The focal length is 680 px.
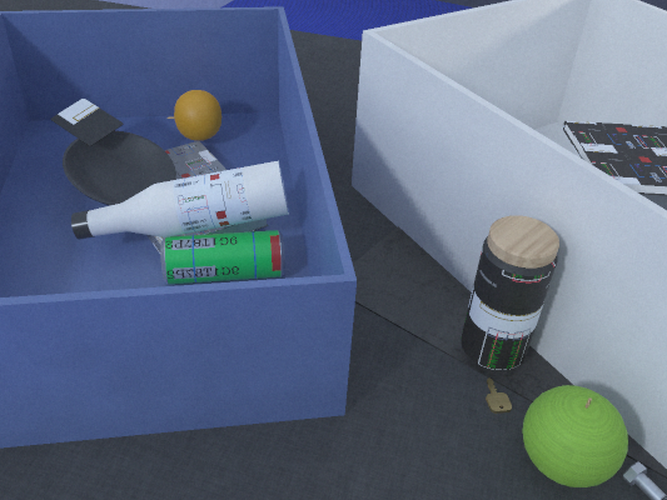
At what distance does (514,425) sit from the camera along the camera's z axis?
63.7 cm

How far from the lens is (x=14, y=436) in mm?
585

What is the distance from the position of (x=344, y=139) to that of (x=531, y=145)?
445mm

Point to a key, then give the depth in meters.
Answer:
(497, 399), 0.656 meters

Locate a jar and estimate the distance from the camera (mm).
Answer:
(509, 291), 613 mm

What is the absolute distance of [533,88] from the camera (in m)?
1.013

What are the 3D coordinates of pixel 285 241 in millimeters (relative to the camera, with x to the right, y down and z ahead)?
(-58, -10, 827)

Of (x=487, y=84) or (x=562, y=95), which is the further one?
(x=562, y=95)

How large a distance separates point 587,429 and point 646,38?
1.994 ft

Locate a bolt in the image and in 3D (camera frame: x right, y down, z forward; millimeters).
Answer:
[660,498], at (271, 206, 571)

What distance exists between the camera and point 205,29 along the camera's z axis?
3.210 feet

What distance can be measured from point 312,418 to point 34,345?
0.830ft

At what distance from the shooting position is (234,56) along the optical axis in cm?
101.2

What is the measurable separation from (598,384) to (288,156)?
51.7cm

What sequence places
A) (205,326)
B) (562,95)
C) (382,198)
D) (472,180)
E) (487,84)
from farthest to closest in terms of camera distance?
1. (562,95)
2. (487,84)
3. (382,198)
4. (472,180)
5. (205,326)

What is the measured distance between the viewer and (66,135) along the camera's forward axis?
99.7 cm

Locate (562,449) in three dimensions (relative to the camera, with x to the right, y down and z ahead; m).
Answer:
(0.184, 0.160, 0.550)

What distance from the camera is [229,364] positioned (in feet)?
1.863

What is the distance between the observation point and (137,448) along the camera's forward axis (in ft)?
1.965

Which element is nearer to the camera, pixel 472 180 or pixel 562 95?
pixel 472 180

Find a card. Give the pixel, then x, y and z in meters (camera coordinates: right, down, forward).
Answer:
[86, 121], at (-0.317, -0.165, 0.862)
